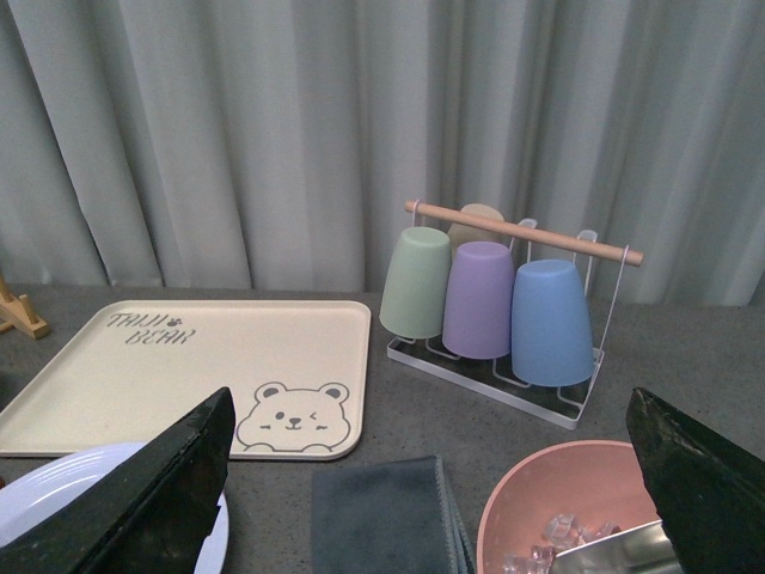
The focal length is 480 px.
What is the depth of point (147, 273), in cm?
73.3
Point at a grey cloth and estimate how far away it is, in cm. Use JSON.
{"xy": [386, 517], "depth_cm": 38.1}
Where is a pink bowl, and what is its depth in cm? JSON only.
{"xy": [591, 478], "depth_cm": 34.2}
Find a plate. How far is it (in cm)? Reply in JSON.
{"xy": [43, 490], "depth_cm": 39.9}
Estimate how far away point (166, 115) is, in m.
0.58
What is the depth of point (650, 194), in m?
0.65
